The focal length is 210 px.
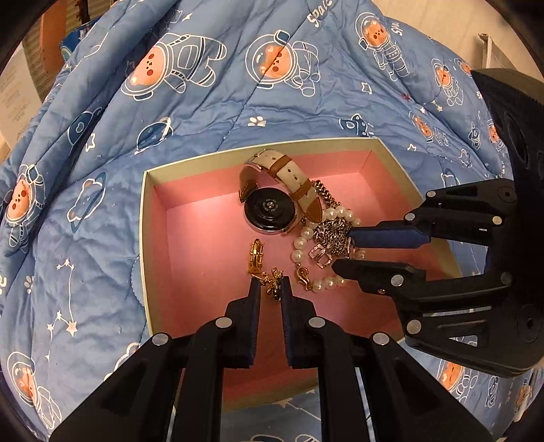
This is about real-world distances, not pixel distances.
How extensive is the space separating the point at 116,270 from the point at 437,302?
0.683 ft

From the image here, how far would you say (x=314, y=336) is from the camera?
74 mm

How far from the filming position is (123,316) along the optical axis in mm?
115

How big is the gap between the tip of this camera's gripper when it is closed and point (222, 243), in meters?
0.049

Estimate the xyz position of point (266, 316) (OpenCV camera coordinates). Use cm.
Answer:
(-0.4, 5.9, 13.4)

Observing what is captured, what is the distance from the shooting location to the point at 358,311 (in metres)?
0.138

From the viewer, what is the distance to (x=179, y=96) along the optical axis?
6.89 inches

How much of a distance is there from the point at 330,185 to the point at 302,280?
0.096 m

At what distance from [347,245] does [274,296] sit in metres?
0.070

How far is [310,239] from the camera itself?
0.157 m

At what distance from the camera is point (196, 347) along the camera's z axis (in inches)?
2.45

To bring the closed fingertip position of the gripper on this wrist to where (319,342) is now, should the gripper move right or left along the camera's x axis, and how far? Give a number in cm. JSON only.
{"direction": "right", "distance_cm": 1.9}

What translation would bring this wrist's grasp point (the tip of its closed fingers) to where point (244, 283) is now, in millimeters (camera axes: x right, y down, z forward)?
(-19, 3, 11)

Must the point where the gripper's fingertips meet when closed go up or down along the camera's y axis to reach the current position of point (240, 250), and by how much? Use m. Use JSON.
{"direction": "up", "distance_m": 0.019}

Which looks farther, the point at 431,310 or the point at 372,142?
the point at 372,142

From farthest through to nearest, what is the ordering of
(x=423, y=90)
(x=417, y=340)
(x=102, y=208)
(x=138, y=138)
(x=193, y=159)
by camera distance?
(x=423, y=90) → (x=138, y=138) → (x=102, y=208) → (x=193, y=159) → (x=417, y=340)

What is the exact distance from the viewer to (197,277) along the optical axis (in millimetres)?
139

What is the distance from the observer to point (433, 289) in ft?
0.236

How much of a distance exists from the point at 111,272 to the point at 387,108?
1.350 feet

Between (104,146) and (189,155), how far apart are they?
0.344ft

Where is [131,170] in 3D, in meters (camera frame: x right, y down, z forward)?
(-0.142, -0.059, 0.171)

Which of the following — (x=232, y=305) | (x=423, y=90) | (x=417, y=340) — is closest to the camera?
(x=417, y=340)

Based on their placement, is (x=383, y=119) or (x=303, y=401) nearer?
(x=303, y=401)

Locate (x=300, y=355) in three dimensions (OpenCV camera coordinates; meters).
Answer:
(0.011, 0.046, 0.066)

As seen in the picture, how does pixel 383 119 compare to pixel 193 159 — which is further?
pixel 383 119

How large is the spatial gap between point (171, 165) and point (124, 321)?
0.118 m

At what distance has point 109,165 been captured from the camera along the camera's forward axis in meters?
0.169
